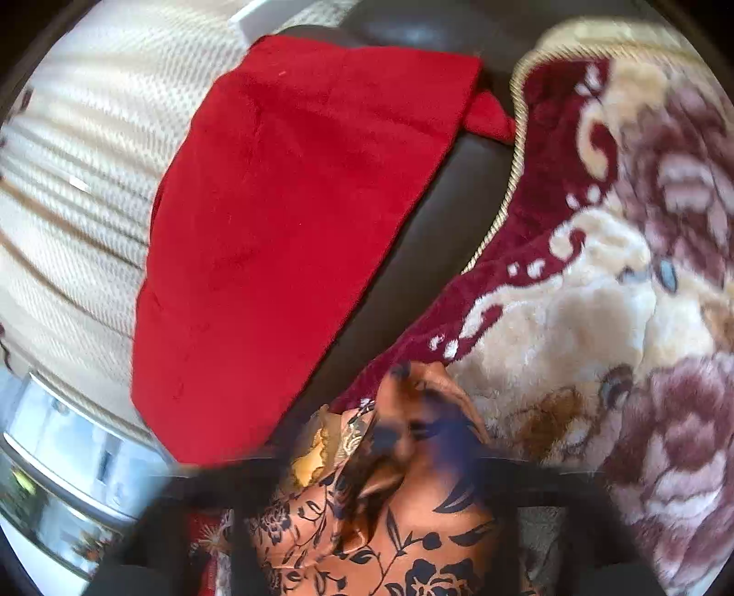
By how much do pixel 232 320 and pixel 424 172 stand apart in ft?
1.22

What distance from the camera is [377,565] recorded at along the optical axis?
139 mm

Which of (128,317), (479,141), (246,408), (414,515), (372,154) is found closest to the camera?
(414,515)

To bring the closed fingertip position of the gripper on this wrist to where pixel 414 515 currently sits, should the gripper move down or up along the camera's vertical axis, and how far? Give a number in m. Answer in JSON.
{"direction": "down", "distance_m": 0.074}

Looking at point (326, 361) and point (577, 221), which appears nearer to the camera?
point (577, 221)

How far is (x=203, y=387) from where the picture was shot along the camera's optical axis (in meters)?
0.53

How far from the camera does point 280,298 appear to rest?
0.38 m

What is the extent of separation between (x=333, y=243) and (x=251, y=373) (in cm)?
27.1

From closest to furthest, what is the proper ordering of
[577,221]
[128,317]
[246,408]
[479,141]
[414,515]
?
1. [414,515]
2. [577,221]
3. [479,141]
4. [246,408]
5. [128,317]

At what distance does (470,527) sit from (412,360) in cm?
18.2

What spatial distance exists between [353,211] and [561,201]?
0.23 metres

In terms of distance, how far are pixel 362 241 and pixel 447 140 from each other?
156 millimetres

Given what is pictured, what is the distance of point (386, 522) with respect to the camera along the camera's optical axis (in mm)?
148

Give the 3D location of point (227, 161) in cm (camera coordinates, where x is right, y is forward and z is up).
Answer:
(-22.7, 34.9, 25.4)

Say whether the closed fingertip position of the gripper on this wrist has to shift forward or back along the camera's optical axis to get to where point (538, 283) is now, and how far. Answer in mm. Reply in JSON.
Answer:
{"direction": "forward", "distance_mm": 68}

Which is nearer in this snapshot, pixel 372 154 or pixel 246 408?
pixel 372 154

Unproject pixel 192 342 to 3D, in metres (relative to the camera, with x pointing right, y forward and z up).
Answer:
(-0.372, 0.502, -0.040)

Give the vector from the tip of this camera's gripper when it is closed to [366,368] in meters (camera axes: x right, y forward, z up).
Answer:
(-0.008, 0.221, -0.020)

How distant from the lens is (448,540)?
112mm

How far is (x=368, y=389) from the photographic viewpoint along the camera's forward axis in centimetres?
30.7

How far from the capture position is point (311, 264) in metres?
0.35

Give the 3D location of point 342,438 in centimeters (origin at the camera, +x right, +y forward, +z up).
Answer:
(-2.9, 26.5, -11.5)

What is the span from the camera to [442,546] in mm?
112

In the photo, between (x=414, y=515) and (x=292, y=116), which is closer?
(x=414, y=515)

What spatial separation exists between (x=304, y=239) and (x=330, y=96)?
192 mm

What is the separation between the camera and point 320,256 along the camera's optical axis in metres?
0.34

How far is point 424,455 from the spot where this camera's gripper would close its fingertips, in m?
0.06
